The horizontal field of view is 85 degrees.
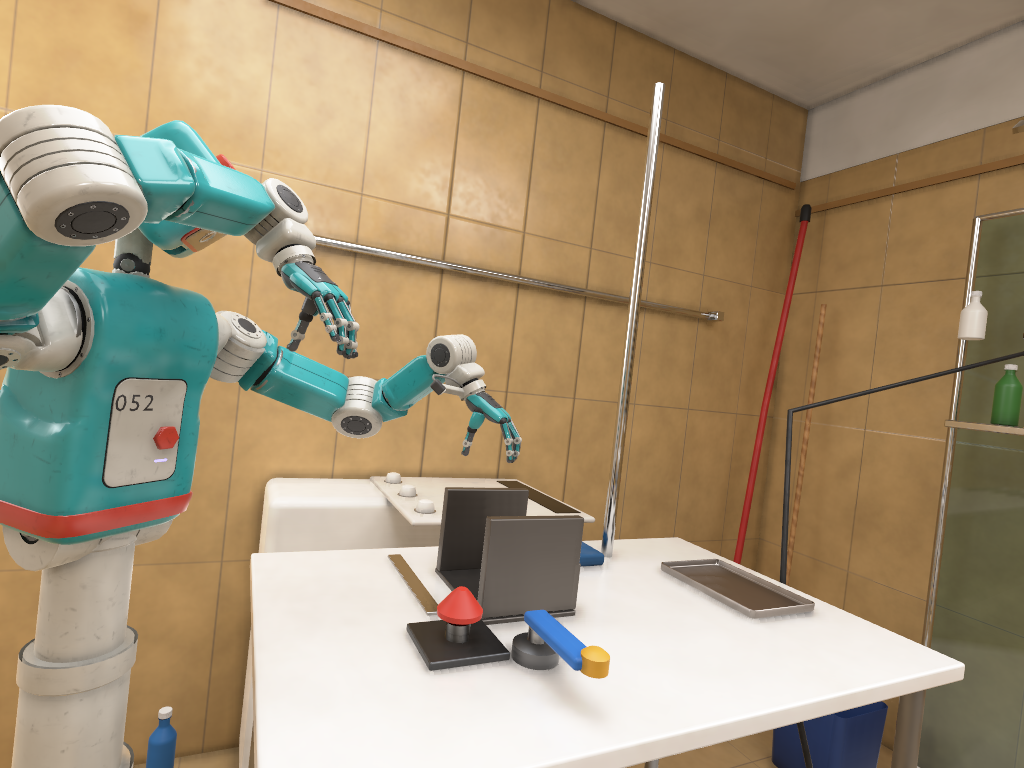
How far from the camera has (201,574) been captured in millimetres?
1685

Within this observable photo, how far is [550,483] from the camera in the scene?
219.8cm

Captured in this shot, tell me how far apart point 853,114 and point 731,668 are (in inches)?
102.89

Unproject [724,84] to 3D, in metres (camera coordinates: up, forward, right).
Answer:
(1.325, 2.460, 0.940)

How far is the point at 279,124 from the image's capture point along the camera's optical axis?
170.2cm

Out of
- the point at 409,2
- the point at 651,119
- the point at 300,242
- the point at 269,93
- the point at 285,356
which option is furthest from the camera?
the point at 409,2

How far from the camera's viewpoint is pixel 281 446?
1.76 m

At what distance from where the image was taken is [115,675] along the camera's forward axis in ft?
2.23

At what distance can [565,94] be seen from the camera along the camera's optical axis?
2.12 m

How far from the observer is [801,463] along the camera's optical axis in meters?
2.40

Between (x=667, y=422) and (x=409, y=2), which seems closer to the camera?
(x=409, y=2)

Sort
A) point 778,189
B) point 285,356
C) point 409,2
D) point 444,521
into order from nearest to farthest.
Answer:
point 285,356, point 444,521, point 409,2, point 778,189

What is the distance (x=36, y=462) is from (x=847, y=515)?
2652 mm

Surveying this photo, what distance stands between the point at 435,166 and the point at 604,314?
863 mm

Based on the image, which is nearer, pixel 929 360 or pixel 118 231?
pixel 118 231

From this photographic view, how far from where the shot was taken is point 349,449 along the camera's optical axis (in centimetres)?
185.3

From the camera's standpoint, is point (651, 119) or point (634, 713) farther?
point (651, 119)

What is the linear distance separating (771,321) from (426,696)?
250.8 cm

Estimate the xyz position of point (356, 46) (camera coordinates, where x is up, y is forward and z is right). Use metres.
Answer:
(1.083, 1.785, -0.499)

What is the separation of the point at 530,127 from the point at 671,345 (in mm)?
1065

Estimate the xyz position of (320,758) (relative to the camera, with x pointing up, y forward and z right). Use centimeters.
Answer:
(-37.6, 55.8, -19.2)

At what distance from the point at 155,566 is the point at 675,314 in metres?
2.10

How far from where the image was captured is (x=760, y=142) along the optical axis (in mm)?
2575
